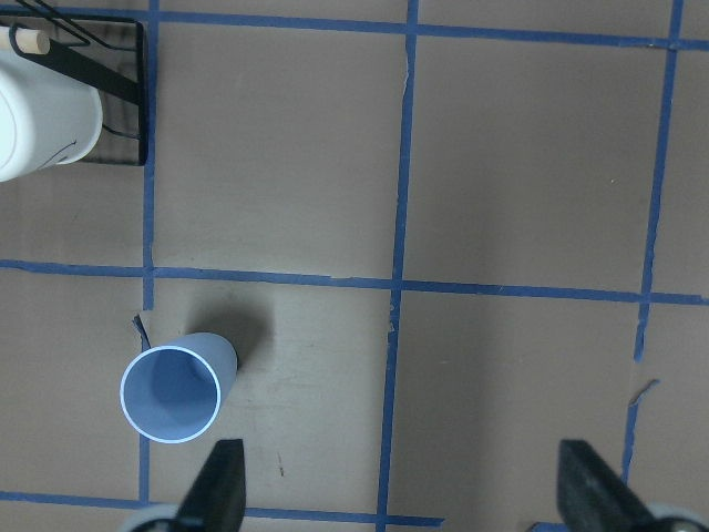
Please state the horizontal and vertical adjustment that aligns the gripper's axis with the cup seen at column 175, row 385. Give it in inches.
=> Left 7.2 inches; down 3.4 inches
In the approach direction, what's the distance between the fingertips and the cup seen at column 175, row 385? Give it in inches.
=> Approx. 12.1 inches
